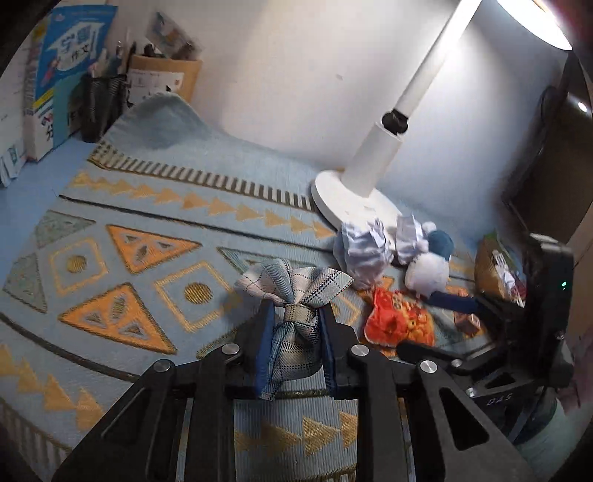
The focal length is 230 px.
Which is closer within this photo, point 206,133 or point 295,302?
point 295,302

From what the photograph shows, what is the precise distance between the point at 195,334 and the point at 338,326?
0.085 m

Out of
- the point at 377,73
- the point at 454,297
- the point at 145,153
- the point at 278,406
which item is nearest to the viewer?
the point at 278,406

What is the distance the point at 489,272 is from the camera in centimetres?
24.5

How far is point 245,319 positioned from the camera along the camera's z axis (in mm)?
142

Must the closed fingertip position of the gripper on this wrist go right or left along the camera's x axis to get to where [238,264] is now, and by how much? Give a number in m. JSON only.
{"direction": "left", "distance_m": 0.042}

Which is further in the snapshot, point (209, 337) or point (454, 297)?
point (454, 297)

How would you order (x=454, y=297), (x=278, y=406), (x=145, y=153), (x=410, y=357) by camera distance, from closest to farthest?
(x=278, y=406) < (x=410, y=357) < (x=454, y=297) < (x=145, y=153)

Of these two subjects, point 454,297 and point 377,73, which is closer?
point 454,297

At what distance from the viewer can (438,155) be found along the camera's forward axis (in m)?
0.349

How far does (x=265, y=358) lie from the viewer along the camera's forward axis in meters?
0.077

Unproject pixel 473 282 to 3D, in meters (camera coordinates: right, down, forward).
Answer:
(0.340, 0.066, 0.332)

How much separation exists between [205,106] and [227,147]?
77 millimetres

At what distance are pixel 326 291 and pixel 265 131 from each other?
0.285 metres

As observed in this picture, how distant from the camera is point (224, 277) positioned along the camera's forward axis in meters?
0.157

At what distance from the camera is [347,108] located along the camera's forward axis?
11.45 inches

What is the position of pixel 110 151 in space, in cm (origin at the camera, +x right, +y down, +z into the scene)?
(-20.6, -10.9, 17.6)

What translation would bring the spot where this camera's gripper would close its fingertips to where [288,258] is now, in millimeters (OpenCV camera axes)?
(-4, -25, 64)

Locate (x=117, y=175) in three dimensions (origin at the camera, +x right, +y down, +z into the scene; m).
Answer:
(-0.185, -0.076, 0.177)

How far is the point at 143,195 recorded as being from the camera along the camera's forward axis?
0.176 metres

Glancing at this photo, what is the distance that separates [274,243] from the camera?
0.200 m

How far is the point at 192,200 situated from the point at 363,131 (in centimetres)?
27.8

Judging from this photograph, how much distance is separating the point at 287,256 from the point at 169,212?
11.1cm

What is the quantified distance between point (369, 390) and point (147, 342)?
0.390 ft

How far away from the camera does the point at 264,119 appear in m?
0.296

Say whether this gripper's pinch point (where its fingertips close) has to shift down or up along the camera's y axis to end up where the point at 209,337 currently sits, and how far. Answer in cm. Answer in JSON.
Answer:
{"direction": "down", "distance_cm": 1.9}

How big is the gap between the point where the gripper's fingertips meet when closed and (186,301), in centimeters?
6.9
